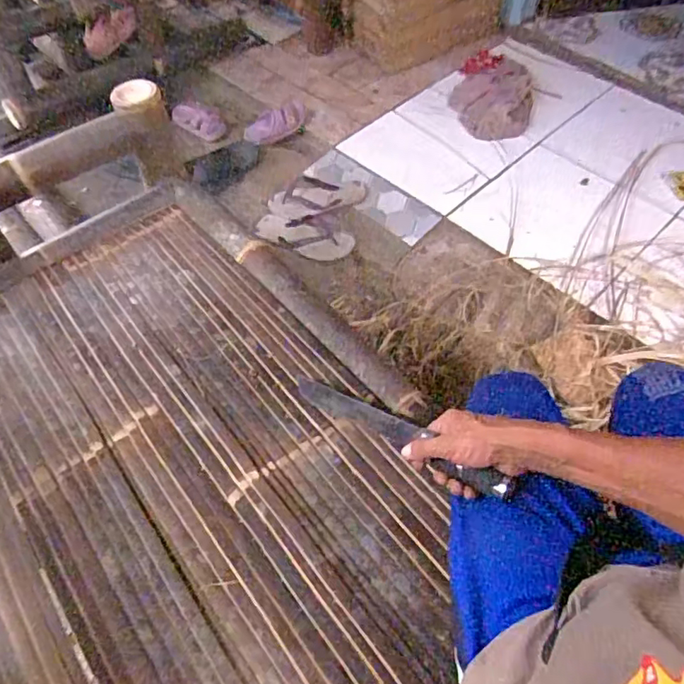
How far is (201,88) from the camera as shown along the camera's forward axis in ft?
5.456

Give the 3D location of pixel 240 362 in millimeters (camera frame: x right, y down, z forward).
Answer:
(-149, 30, 810)

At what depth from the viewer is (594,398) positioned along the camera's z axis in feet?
3.399

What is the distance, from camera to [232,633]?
0.603m

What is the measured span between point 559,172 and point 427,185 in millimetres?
340

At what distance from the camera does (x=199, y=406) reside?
0.767 m

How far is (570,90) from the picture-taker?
1592mm

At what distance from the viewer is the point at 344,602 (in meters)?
0.622

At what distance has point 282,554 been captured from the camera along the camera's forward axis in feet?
2.138

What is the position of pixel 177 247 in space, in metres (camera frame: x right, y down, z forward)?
(-0.286, -0.164, 0.958)

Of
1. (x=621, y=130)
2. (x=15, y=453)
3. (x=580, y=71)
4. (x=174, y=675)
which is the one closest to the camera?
(x=174, y=675)

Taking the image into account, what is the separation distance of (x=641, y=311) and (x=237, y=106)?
4.165 ft

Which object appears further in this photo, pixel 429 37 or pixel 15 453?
pixel 429 37

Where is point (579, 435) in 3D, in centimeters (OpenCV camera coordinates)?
(22.2, 8.7, 51.3)

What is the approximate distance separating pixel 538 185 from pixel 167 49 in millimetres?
1165

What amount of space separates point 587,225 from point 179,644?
120.6cm

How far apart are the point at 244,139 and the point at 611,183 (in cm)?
97.5

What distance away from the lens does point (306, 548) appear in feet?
2.145

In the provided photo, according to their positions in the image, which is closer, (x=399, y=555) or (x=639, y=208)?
(x=399, y=555)

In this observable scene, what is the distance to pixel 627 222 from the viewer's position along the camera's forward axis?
1308mm

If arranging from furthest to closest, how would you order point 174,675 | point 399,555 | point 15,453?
point 15,453, point 399,555, point 174,675

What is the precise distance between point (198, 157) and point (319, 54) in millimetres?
633

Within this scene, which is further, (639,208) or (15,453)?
(639,208)
